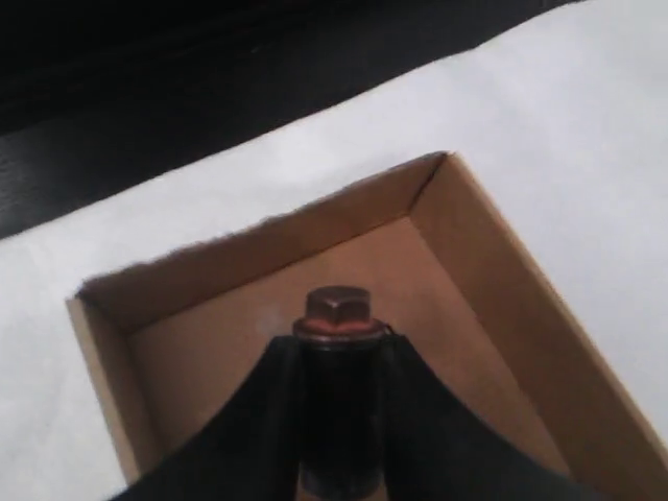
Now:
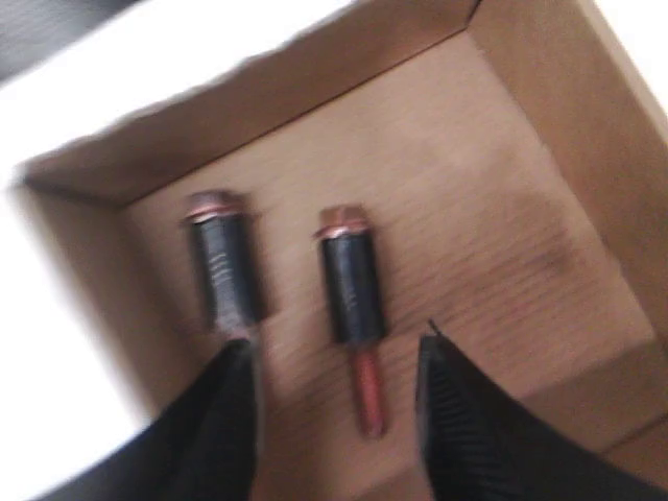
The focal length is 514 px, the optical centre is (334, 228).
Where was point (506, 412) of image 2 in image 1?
on the gripper
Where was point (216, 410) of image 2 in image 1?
on the gripper
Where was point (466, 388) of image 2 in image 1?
on the gripper
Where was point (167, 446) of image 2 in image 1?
on the gripper
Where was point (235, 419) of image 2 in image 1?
on the gripper
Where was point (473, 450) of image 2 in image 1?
on the gripper
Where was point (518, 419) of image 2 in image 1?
on the gripper
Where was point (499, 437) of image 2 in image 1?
on the gripper
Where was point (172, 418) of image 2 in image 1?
on the gripper
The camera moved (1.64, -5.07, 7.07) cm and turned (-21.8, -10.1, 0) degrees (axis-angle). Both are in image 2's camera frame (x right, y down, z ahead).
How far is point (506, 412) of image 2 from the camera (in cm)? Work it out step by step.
In image 1: it moves with the camera, so can't triangulate
Depth ~ 8.2 cm
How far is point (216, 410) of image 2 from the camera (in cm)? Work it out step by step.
In image 1: it moves with the camera, so can't triangulate
Depth ~ 8.3 cm
